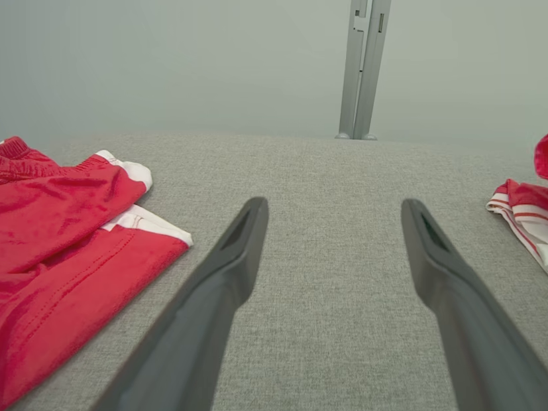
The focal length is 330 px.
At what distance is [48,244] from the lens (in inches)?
9.84

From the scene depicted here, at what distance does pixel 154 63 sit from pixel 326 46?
0.357m

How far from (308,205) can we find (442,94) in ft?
1.903

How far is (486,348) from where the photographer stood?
5.7 cm

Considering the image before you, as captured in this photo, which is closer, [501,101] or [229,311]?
[229,311]

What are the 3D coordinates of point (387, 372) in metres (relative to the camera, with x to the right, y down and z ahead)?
(0.065, 0.095, 0.179)

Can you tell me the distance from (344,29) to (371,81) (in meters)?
0.124

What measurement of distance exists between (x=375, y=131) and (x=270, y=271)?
61.0 centimetres

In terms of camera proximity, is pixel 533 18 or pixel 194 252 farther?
pixel 533 18

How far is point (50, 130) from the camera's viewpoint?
804 millimetres

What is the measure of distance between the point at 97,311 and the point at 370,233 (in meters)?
0.196

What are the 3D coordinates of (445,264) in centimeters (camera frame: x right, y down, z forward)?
(4.2, 1.5, 7.5)

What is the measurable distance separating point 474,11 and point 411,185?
520 millimetres

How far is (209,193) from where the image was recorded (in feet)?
1.044

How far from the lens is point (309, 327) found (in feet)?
0.669

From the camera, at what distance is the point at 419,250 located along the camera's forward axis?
0.271 feet

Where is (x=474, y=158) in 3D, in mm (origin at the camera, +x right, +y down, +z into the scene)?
(258, -60, 381)

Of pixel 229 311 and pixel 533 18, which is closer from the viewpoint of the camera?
pixel 229 311

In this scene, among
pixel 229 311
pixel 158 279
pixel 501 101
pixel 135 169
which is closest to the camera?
pixel 229 311

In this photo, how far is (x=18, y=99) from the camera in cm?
76.3

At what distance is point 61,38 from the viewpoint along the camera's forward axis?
0.679m

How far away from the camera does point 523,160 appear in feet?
1.239

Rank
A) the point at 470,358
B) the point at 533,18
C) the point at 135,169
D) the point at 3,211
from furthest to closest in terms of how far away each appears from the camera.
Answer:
1. the point at 533,18
2. the point at 135,169
3. the point at 3,211
4. the point at 470,358
